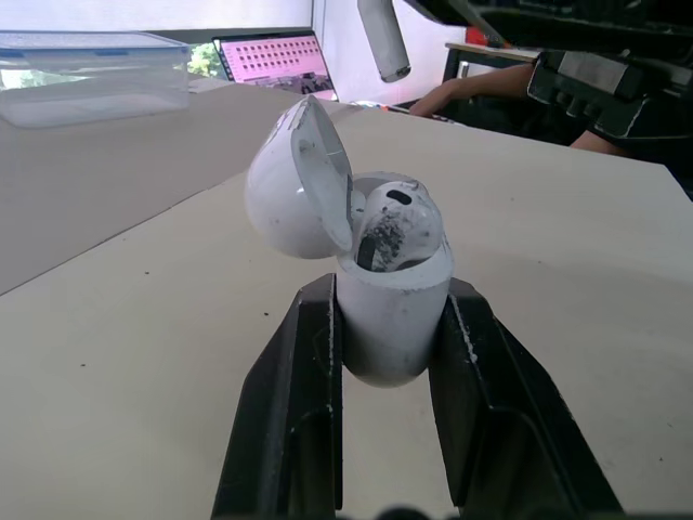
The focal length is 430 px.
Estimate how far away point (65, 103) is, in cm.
39.6
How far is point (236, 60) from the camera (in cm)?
88.2
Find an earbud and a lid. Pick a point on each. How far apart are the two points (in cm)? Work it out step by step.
Earbud: pixel (401, 235), depth ≈ 6.8 cm
Lid: pixel (299, 186), depth ≈ 5.9 cm
Offset in the image plane ≈ 1.6 cm
Depth offset = 6.8 - 5.9 = 0.9 cm
Distance = √(offset in the image plane² + depth offset²) = √(1.6² + 0.9²) = 1.8 cm
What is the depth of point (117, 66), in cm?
41.7
